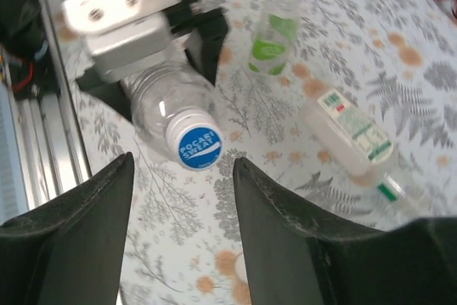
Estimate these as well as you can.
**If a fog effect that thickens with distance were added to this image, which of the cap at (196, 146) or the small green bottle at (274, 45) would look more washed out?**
the small green bottle

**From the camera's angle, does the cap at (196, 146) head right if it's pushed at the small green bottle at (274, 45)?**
yes

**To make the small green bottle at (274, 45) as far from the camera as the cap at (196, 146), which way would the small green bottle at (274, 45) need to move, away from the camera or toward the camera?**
toward the camera

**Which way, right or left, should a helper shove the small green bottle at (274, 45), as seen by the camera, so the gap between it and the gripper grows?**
right

